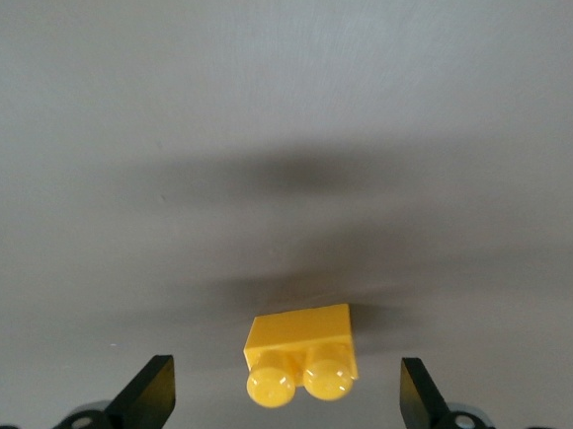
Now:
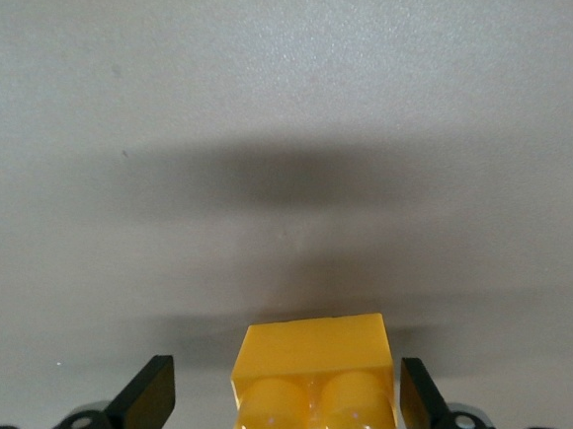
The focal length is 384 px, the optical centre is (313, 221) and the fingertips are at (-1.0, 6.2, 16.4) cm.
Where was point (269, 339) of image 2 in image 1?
[269, 325]
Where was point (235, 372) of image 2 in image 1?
[247, 347]
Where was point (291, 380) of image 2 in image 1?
[285, 351]
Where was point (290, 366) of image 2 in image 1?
[284, 342]
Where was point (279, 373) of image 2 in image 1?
[277, 346]
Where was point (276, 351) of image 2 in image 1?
[275, 334]
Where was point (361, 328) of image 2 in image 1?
[333, 315]
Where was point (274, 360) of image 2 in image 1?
[274, 339]
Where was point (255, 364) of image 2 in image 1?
[260, 341]
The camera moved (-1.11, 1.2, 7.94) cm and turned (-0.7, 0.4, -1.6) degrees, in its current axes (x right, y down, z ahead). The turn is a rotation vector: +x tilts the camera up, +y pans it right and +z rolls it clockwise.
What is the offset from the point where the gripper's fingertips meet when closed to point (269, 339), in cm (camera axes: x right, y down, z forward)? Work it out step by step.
Same point in image 1: (269, 325)
Lens distortion: small
Corrected for the turn = (269, 325) rotated by (0.7, -0.4, 1.6) degrees = (264, 319)
Disparity in y = 319 - 339 = -20 px
Pixels from centre = 319 - 221 = 98 px
Depth = (focal length * move down - pixels from centre * move ahead) / disparity = (384 * 1.2 - 98 * 7.94) / (-20) = (460.8 - 778.12) / (-20) = -317.32 / (-20) = 15.9 cm
Right of the camera = (x - centre x) * depth / focal length = (269 - 313) * 15.9 / 384 = -1.8 cm
Down from the camera = (y - centre y) * depth / focal length = (339 - 221) * 15.9 / 384 = 4.9 cm
Offset = (right, down, depth) - fingertips = (-1.8, 4.9, 15.9) - (-1.0, 6.2, 16.4) = (-0.8, -1.3, -0.5) cm
If I closed now, would that point be between the fingertips? maybe
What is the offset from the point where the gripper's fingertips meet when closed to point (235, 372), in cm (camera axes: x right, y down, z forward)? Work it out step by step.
Same point in image 1: (247, 347)
Lens distortion: small
Corrected for the turn = (247, 347) rotated by (0.7, -0.4, 1.6) degrees = (241, 340)
Disparity in y = 340 - 372 = -32 px
Pixels from centre = 340 - 221 = 119 px
Depth = (focal length * move down - pixels from centre * move ahead) / disparity = (384 * 1.2 - 119 * 7.94) / (-32) = (460.8 - 944.86) / (-32) = -484.06 / (-32) = 15.1 cm
Right of the camera = (x - centre x) * depth / focal length = (235 - 313) * 15.1 / 384 = -3.1 cm
Down from the camera = (y - centre y) * depth / focal length = (372 - 221) * 15.1 / 384 = 5.9 cm
Offset = (right, down, depth) - fingertips = (-3.1, 5.9, 15.1) - (-1.0, 6.2, 16.4) = (-2.1, -0.3, -1.3) cm
If I closed now, would that point be between the fingertips? maybe
